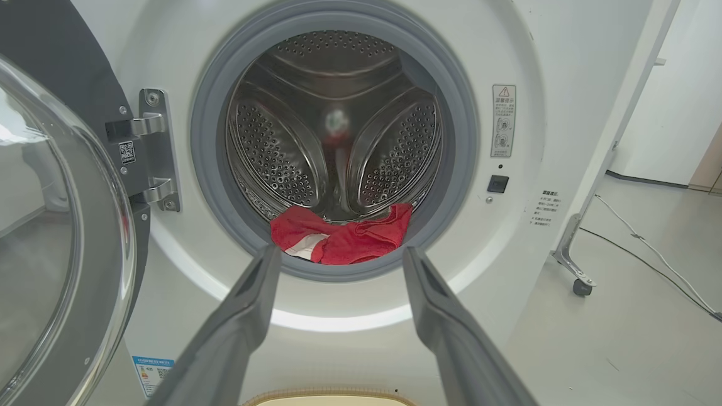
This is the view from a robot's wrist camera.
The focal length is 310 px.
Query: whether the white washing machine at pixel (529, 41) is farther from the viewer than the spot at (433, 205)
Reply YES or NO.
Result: NO
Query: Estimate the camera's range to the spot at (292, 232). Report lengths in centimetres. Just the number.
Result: 44.5
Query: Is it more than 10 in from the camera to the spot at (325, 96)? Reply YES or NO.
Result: YES
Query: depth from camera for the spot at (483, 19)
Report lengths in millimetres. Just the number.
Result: 308
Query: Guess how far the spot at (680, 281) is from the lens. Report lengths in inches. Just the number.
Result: 47.9
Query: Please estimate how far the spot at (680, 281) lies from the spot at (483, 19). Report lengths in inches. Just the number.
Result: 61.4
